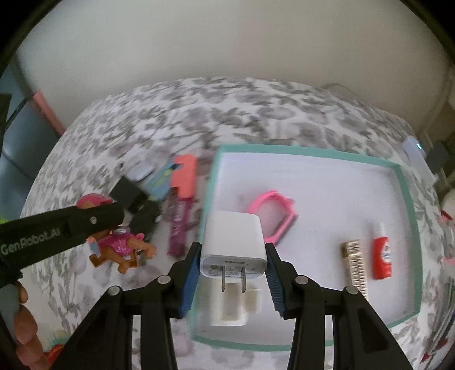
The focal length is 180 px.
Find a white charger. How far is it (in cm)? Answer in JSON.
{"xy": [233, 253], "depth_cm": 9.9}
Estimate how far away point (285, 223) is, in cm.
17.4
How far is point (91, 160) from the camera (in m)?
0.311
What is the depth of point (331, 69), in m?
0.292
